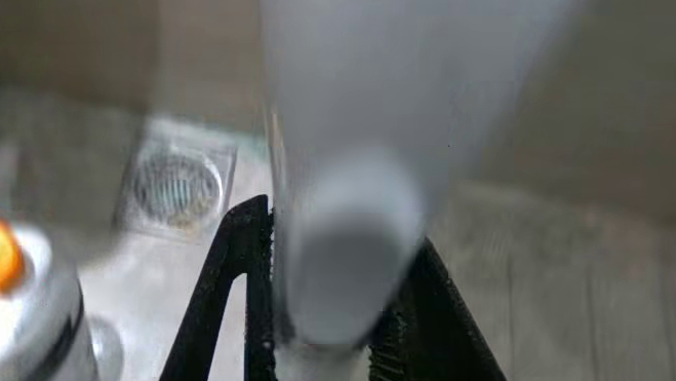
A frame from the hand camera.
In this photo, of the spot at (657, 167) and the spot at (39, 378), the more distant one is the spot at (657, 167).
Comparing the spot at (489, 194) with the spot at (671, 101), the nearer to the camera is the spot at (671, 101).
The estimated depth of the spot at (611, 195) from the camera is 68.3 centimetres.
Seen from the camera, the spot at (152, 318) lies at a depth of 55.2 centimetres.
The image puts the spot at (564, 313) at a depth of 64.2 centimetres.
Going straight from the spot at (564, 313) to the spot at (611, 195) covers 12.9 centimetres.
